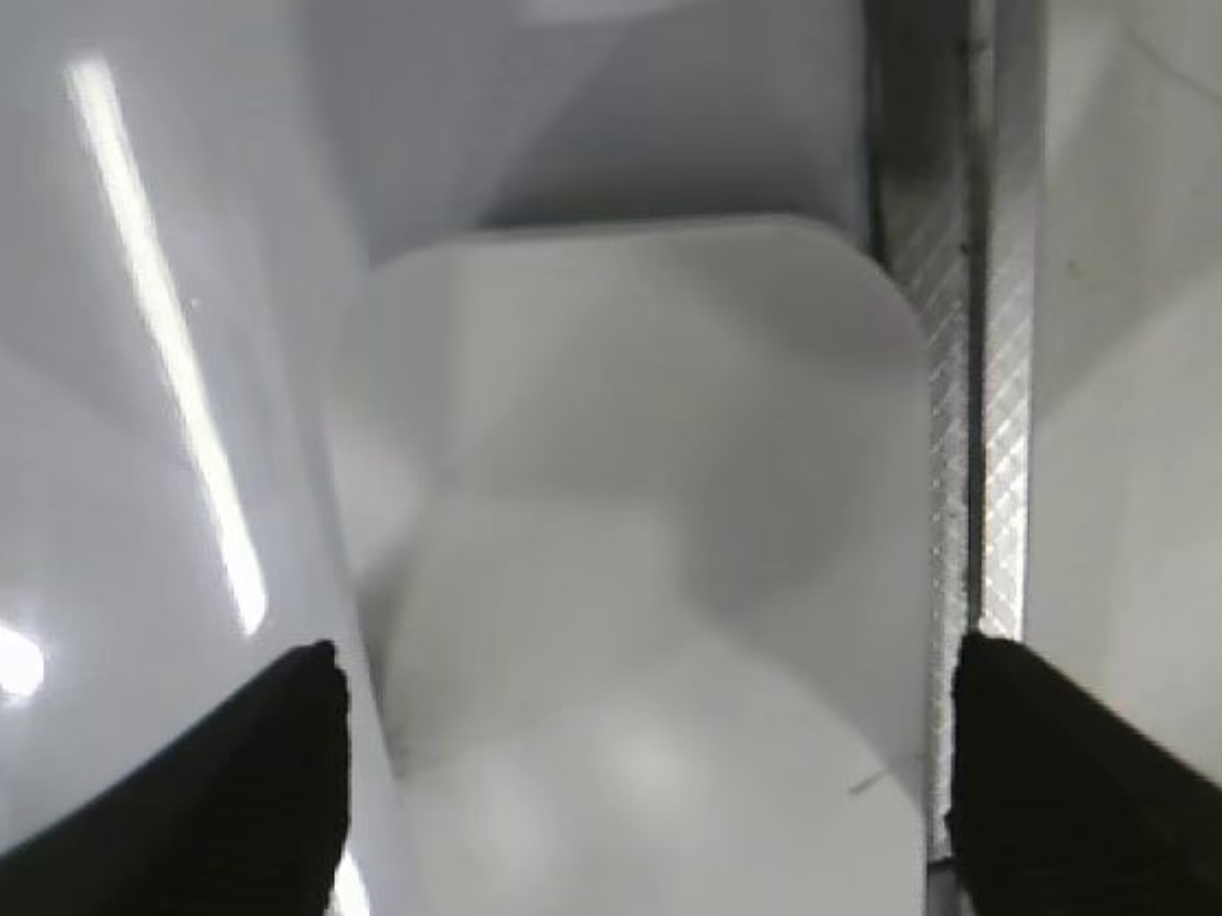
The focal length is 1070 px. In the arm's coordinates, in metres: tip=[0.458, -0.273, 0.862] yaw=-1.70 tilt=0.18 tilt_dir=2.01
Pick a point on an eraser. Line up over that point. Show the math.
Eraser: at (650, 549)
Where the gripper would land: (643, 710)
Offset right in the image ≈ 0.000 m
Offset up in the image ≈ 0.020 m
Image right, in the arm's axes = (cos(yaw), sin(yaw)) = (cos(-1.70), sin(-1.70)) = (-0.129, -0.992)
Image up, in the arm's axes = (-sin(yaw), cos(yaw)) = (0.992, -0.129)
Move = offset right × image right + offset up × image up = 0.000 × (-0.129, -0.992) + 0.020 × (0.992, -0.129) = (0.020, -0.003) m
Goal = tip + move = (0.458, -0.273) + (0.020, -0.003) = (0.478, -0.276) m
Distance to move = √(0.020² + (-0.003)²) = 0.02022 m
Lined up before the move (within 0.02 m)? 0.02022 ≥ 0.02, so no
